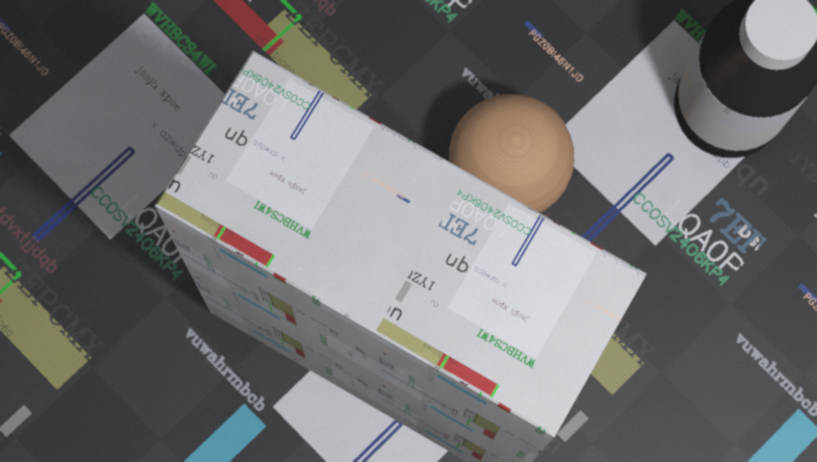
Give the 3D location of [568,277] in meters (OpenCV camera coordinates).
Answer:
(0.055, 0.016, 0.622)

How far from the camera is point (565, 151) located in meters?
0.809

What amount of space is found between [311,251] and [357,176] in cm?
3.1

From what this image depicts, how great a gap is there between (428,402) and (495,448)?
3.6cm

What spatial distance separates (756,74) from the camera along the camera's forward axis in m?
0.764

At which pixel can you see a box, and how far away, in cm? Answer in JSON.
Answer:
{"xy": [391, 269], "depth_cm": 62.2}

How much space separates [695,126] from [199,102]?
231 millimetres

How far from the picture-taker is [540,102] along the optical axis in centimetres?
81.7

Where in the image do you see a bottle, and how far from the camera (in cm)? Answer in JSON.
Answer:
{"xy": [748, 76], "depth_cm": 76.6}

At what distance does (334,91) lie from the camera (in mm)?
860

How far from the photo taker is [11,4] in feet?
2.844

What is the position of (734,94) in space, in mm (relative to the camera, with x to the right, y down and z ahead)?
(139, -58, 776)

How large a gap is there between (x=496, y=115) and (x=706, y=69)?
0.307ft

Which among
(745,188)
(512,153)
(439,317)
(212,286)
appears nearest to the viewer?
(439,317)

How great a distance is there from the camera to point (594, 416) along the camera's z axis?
0.829 meters

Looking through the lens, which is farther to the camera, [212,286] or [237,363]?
[237,363]

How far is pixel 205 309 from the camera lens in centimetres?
83.7

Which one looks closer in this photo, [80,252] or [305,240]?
[305,240]

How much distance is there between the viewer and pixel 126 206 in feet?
2.778
